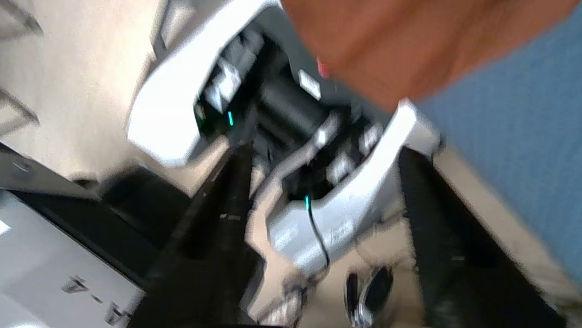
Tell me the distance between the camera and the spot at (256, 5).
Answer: 513 mm
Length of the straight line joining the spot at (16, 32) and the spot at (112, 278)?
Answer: 1287 mm
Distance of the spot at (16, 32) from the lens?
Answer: 1129 mm
